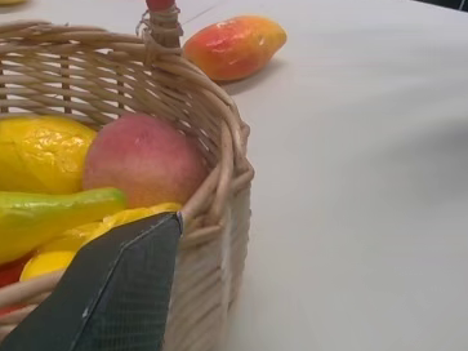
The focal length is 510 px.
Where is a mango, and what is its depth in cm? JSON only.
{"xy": [231, 49], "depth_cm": 44.2}
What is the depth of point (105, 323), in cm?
6.5
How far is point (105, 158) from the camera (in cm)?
24.4
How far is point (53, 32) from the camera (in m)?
0.268
